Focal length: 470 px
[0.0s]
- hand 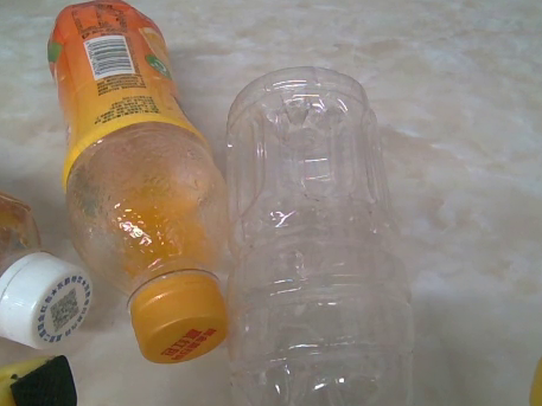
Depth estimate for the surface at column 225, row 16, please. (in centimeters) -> 37.9
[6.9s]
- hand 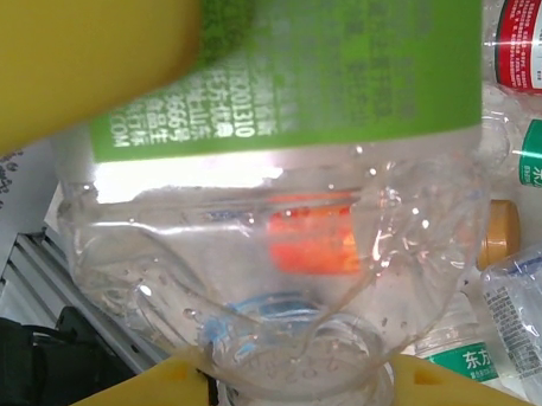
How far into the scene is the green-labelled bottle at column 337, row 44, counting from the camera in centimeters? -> 5.1
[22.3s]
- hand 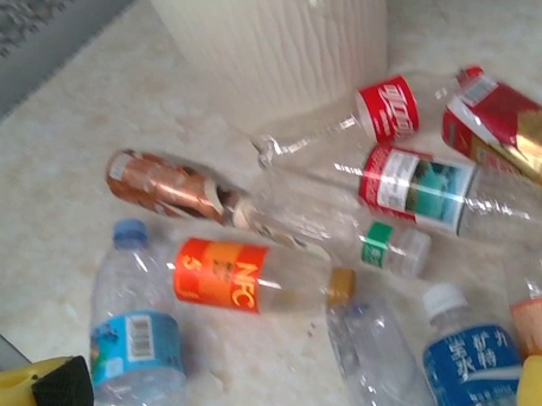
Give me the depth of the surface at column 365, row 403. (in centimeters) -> 33.0
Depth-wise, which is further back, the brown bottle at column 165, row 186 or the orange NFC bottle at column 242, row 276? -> brown bottle
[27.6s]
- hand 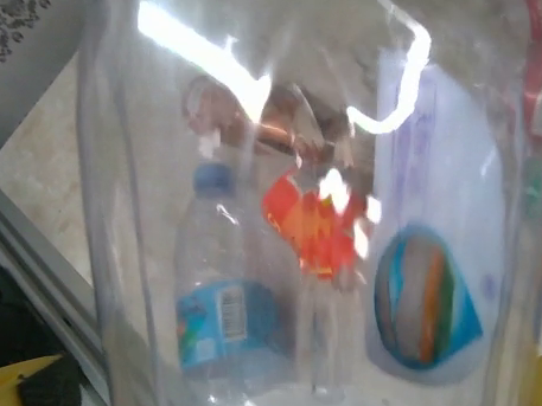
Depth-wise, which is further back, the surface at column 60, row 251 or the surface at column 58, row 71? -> surface at column 58, row 71
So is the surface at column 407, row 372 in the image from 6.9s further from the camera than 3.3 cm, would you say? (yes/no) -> Yes.
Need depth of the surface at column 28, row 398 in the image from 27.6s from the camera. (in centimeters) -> 8.1
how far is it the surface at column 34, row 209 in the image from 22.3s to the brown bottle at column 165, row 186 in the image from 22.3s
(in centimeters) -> 21.3
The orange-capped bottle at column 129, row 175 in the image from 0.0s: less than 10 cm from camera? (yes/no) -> No.
